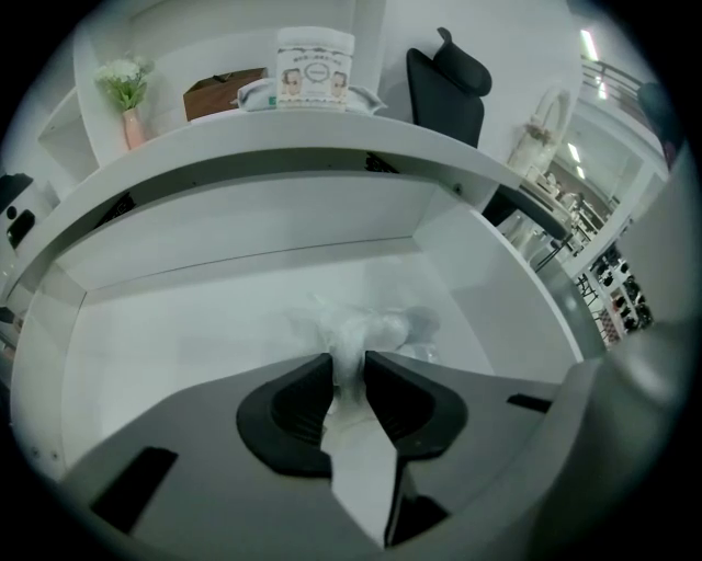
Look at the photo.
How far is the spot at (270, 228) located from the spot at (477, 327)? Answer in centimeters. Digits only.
22.6

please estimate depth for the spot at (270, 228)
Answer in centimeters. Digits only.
14.3

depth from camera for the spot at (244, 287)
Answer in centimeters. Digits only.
13.9

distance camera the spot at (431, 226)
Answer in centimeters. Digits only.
17.7

